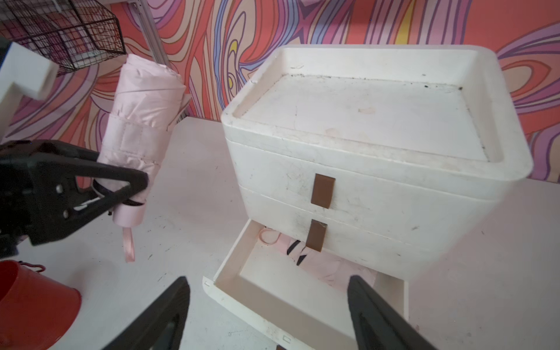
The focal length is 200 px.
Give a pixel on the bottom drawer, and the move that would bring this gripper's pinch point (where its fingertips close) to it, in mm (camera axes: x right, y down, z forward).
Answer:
[273, 306], offset (4, 149, 222)

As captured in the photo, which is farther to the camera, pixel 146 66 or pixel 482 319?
pixel 482 319

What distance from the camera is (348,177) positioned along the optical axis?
0.620ft

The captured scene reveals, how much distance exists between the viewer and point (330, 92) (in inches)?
10.87

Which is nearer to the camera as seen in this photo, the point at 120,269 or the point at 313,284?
the point at 313,284

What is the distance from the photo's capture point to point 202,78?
72.1cm

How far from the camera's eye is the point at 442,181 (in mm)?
151

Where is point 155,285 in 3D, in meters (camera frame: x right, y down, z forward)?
(-0.210, 0.190, 0.359)

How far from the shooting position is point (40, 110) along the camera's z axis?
48.4cm

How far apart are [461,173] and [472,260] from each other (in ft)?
1.026

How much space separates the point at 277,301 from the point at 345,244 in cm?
15.3

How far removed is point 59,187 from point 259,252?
0.973 feet

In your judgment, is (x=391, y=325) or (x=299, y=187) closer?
(x=391, y=325)

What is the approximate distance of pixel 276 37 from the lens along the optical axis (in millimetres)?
538

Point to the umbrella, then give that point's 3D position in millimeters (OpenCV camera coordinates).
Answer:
(139, 121), at (-133, -50, 199)

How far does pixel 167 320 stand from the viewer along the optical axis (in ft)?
0.245

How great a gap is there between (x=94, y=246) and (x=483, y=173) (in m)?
0.628

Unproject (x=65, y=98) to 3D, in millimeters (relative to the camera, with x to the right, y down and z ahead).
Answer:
(-544, -190, 521)

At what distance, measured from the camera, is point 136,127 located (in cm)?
20.0
